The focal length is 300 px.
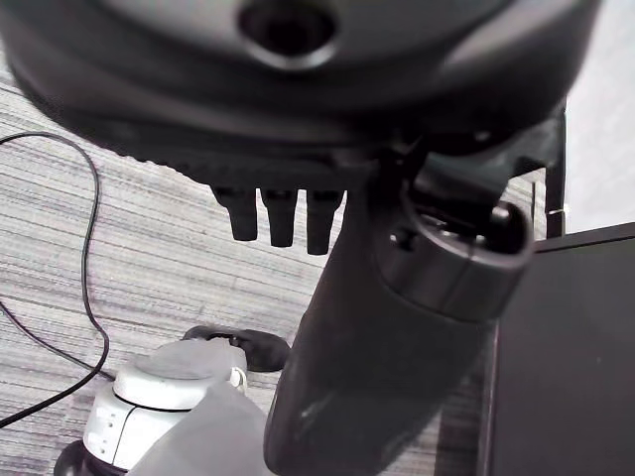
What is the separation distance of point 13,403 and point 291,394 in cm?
66.6

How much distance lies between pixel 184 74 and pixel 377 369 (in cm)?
7.0

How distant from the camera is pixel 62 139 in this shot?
0.545m

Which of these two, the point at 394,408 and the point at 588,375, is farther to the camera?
the point at 588,375

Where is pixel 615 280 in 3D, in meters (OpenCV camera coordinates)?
(0.355, 0.036, 0.357)

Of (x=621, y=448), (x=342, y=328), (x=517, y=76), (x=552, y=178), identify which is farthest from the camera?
(x=552, y=178)

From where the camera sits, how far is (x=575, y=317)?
0.388 meters

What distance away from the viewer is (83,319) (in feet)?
1.734

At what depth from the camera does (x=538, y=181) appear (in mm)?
848

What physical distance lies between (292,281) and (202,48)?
0.596 metres

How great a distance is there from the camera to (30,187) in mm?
523

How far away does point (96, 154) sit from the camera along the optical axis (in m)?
0.560

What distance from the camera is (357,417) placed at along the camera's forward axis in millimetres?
80

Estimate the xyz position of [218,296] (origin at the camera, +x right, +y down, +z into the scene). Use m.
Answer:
(-0.195, 0.090, 0.586)

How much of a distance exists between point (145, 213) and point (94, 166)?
124mm

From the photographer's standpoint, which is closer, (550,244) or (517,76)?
(517,76)

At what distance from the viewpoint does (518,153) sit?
0.051m

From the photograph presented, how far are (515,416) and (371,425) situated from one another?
477 mm

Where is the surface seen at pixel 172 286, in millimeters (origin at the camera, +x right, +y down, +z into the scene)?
(-278, 68, 568)

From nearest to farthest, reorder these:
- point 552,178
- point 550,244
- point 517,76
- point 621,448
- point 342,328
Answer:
point 517,76 < point 342,328 < point 621,448 < point 550,244 < point 552,178

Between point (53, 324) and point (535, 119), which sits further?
point (53, 324)

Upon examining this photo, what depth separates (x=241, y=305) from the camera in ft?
1.951
